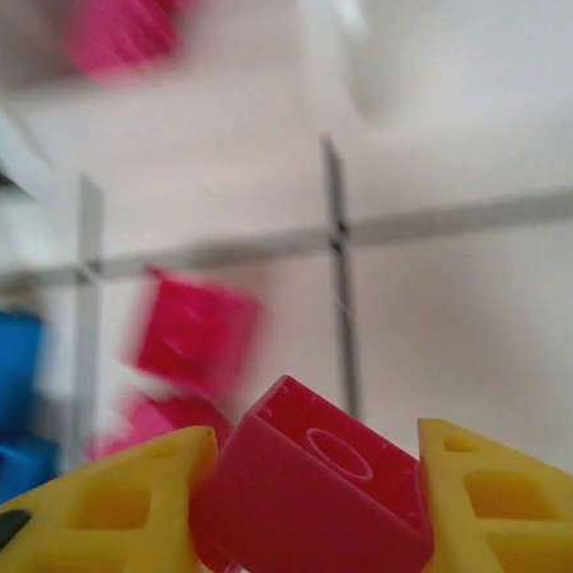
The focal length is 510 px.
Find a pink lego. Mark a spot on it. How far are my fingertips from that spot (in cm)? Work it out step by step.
Where the fingertips would meet: pixel (307, 456), depth ≈ 9.3 cm
Pink lego: pixel (197, 336), depth ≈ 15.4 cm
Ahead = object depth − fingertip depth = 15.4 − 9.3 = 6.1 cm
Right of the fingertips ≈ -3.2 cm
Down from the fingertips ≈ -1.4 cm
Distance = √(ahead² + right² + down²) = √(6.1² + (-3.2)² + (-1.4)²) = 7.0 cm
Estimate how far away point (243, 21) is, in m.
0.196
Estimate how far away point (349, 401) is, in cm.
15.8
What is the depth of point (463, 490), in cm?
6.8
